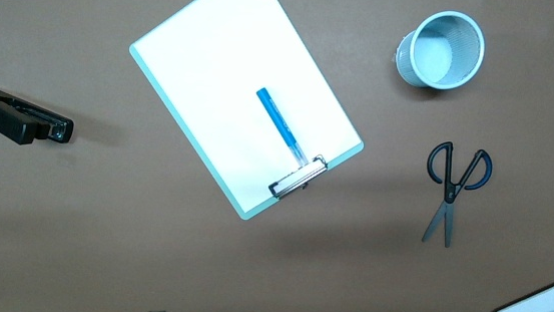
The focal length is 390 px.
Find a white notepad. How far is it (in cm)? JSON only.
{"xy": [231, 45], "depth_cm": 56.1}
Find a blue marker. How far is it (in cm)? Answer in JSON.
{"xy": [262, 93], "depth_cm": 55.9}
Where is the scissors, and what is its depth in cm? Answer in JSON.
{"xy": [452, 189], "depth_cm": 59.3}
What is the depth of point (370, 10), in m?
0.550
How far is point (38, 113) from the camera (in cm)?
57.5
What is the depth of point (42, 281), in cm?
64.1
